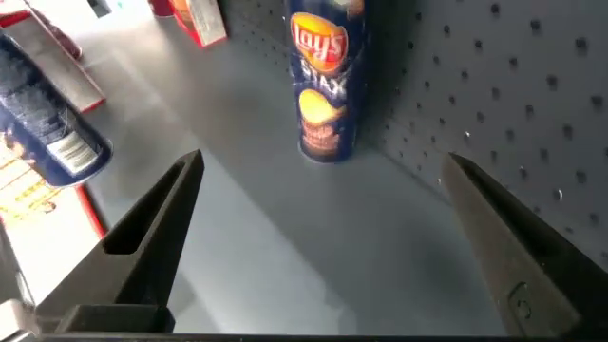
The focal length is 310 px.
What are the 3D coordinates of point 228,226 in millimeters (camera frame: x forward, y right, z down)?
(340, -81, 62)

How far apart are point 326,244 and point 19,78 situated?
0.301 m

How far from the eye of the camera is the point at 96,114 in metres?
0.441

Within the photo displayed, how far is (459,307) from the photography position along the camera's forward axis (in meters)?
0.285

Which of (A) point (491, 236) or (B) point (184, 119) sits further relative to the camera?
(B) point (184, 119)

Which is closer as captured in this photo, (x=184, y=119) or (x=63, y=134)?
(x=63, y=134)

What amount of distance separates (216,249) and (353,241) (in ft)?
0.476

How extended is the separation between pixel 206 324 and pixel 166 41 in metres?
0.450

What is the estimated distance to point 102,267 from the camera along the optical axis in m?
0.071

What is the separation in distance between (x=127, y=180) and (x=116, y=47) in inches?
11.02

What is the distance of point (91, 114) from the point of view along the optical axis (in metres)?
0.441

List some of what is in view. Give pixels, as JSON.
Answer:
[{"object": "standing can", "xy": [324, 77]}]

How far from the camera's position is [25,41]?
0.341 metres

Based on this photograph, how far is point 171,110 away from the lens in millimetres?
438

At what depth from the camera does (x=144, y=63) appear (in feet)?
1.618

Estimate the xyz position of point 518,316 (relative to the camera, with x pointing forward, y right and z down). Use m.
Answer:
(0.079, 0.056, 0.038)

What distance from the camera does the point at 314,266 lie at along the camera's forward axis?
1.028 ft

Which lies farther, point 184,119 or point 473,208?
point 184,119
